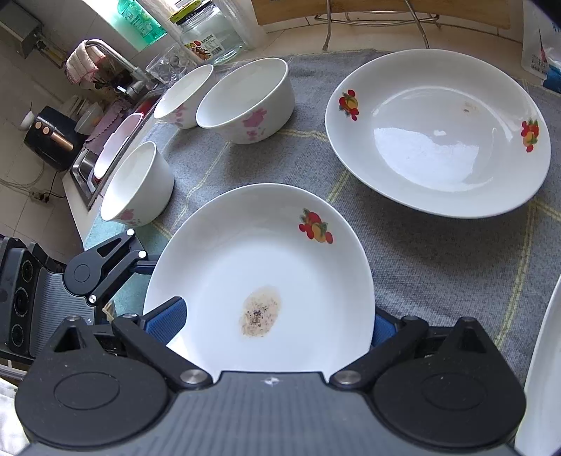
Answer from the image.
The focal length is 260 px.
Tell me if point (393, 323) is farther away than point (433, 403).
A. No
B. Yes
B
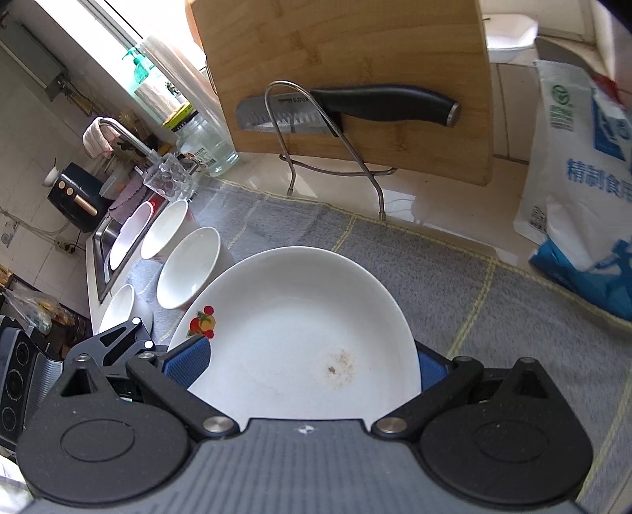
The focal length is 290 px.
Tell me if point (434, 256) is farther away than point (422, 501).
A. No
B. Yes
B
